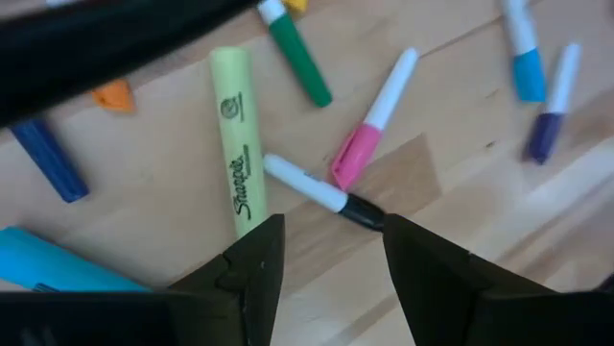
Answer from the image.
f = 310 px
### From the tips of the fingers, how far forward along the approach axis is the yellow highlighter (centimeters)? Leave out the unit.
3.7

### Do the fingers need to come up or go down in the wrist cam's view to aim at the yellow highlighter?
up

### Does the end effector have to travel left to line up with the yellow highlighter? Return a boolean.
true

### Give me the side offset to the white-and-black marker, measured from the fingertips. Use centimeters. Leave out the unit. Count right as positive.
-0.4

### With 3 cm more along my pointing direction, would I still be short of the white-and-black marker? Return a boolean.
true

